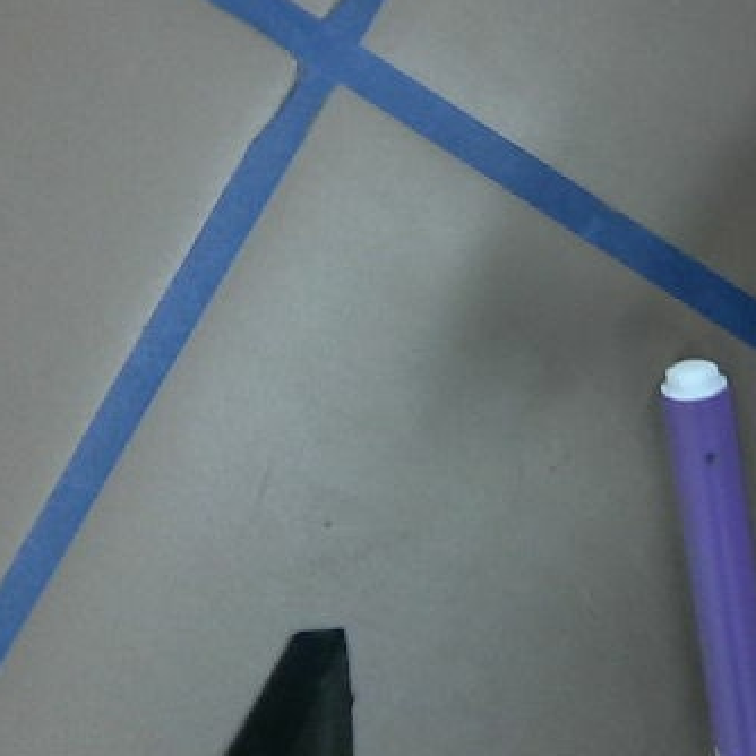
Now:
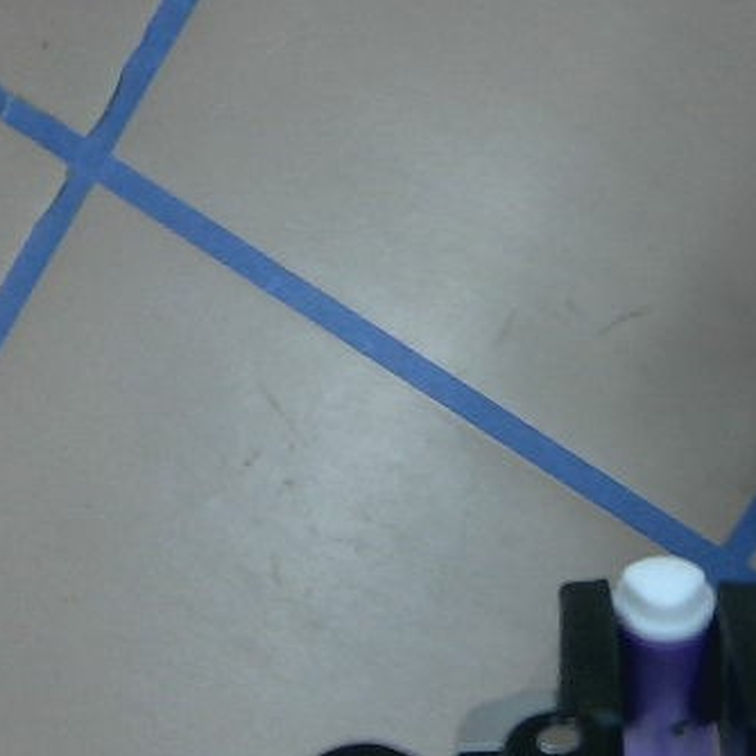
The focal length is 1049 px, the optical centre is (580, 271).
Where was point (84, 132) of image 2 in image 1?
[322, 12]
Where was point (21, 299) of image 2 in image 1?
[231, 246]
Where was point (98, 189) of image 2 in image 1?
[341, 93]
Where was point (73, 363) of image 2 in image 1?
[305, 331]
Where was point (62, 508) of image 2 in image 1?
[290, 519]
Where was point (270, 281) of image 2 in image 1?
[581, 220]
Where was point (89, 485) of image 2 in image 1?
[327, 490]
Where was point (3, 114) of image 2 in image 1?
out of view
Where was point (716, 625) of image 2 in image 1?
on the gripper
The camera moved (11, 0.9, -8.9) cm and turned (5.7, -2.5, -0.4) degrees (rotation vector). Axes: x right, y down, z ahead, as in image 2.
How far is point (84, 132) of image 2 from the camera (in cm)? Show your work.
Match in image 1: (322, 12)
Lens distortion: small
Without the rotation = (322, 12) rotated by (-5.7, 2.5, 0.4) degrees = (376, 121)
Shift in x = 376 - 84 = 292 px
Pixels from centre = 376 - 580 = -204 px
Depth = (focal length · move right - pixels from centre · move ahead) / shift = (1049 · 11 - (-204) · (-8.9)) / 292 = (11539 - 1815.6) / 292 = 9723.4 / 292 = 33.3 cm
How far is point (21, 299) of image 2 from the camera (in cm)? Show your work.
Match in image 1: (231, 246)
Lens distortion: small
Without the rotation = (231, 246) rotated by (-5.7, 2.5, 0.4) degrees = (280, 348)
Shift in x = 280 - 21 = 259 px
Pixels from centre = 280 - 580 = -300 px
Depth = (focal length · move right - pixels from centre · move ahead) / shift = (1049 · 11 - (-300) · (-8.9)) / 259 = (11539 - 2670) / 259 = 8869 / 259 = 34.2 cm
